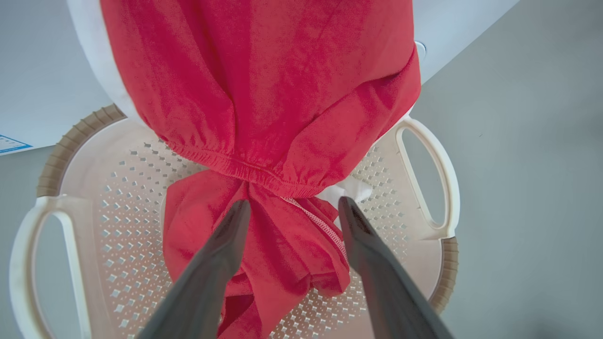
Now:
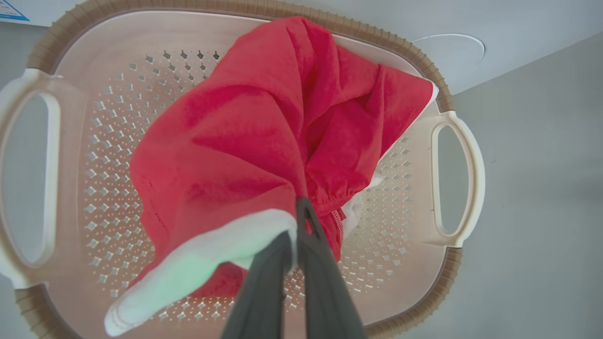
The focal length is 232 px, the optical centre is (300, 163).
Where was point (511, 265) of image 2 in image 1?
[546, 229]
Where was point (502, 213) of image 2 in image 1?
[518, 179]
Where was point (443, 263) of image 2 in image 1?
[442, 256]
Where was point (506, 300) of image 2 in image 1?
[554, 267]
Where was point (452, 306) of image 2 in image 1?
[495, 289]
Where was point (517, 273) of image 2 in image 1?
[556, 235]
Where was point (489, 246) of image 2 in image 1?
[515, 217]
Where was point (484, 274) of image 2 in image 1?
[520, 247]
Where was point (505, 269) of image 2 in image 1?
[541, 235]
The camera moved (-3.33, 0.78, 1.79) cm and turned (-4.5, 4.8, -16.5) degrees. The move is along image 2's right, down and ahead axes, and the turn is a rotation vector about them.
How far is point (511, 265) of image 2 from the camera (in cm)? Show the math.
In image 1: (546, 229)
Lens distortion: too large to triangulate
Depth: about 37.3 cm
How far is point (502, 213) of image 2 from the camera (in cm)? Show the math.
In image 1: (518, 179)
Lens distortion: too large to triangulate
Depth: about 37.5 cm
